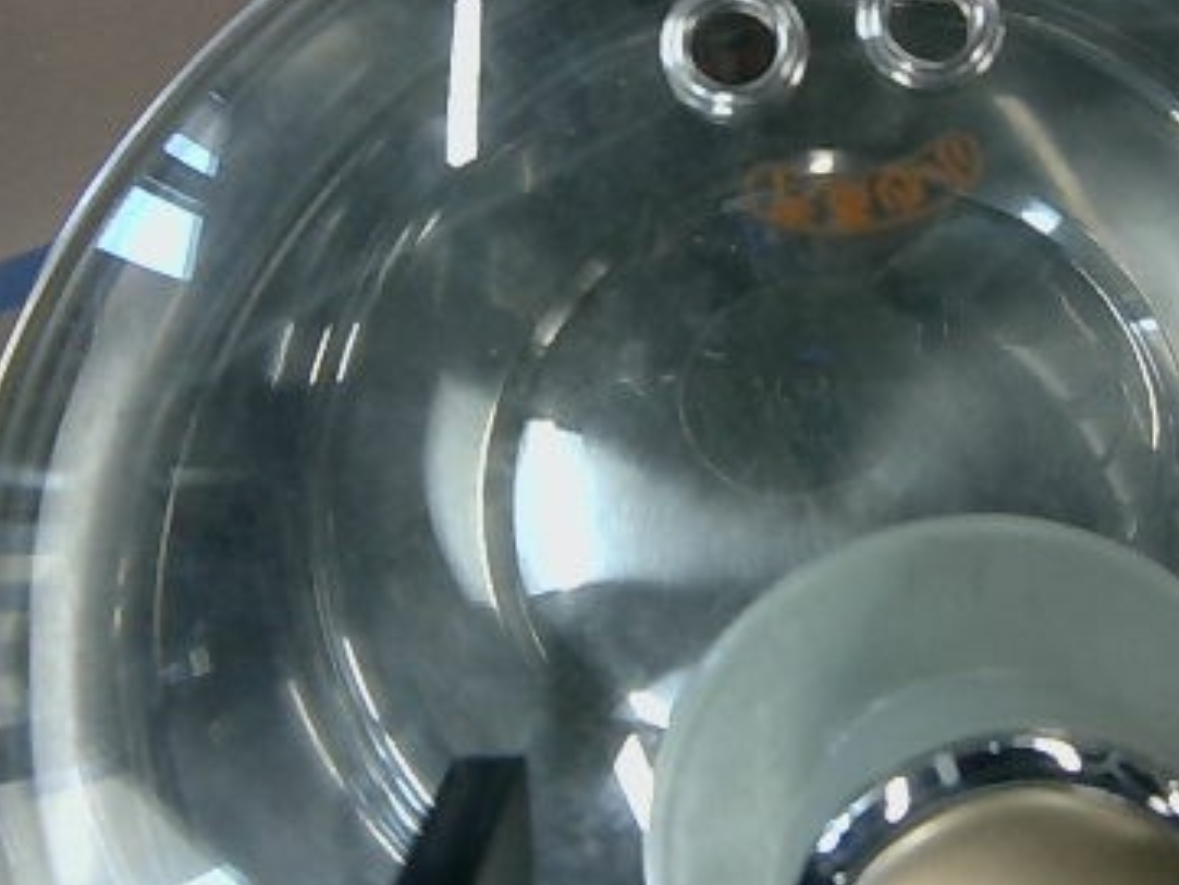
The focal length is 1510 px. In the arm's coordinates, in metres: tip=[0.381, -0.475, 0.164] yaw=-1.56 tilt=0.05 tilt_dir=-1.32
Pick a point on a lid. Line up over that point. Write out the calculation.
Lid: at (416, 400)
Where the gripper would land: (905, 802)
Gap right in the image ≈ -0.073 m
Gap up in the image ≈ 0.023 m
Image right, in the arm's axes = (cos(yaw), sin(yaw)) = (cos(-1.56), sin(-1.56)) = (0.011, -1.000)
Image up, in the arm's axes = (-sin(yaw), cos(yaw)) = (1.000, 0.011)
Move = gap right × image right + gap up × image up = -0.073 × (0.011, -1.000) + 0.023 × (1.000, 0.011) = (0.022, 0.073) m
Target = tip + move = (0.381, -0.475) + (0.022, 0.073) = (0.403, -0.402) m
Distance to move = √(0.022² + 0.073²) = 0.076 m
Lined up before the move (within 0.02 m)? 0.076 ≥ 0.02, so no
